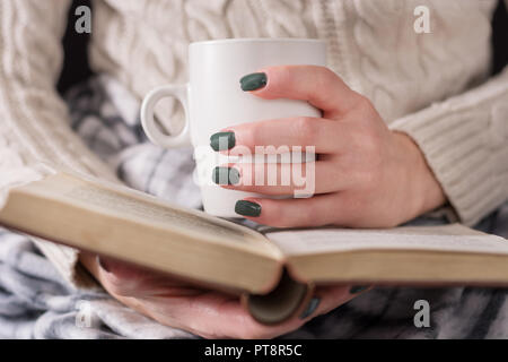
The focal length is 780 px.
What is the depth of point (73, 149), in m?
0.579
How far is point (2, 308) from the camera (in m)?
0.528
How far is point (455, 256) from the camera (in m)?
0.372
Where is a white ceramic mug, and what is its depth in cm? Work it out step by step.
Location: (227, 102)
Endpoints: (198, 181), (279, 39)
Size in pixels = √((279 − 198)² + (181 − 39)²) = 163 px
Real size ≈ 9.3 cm
Depth = focal length × real size / size in pixels = 780 × 9.3 / 163 = 44.5 cm
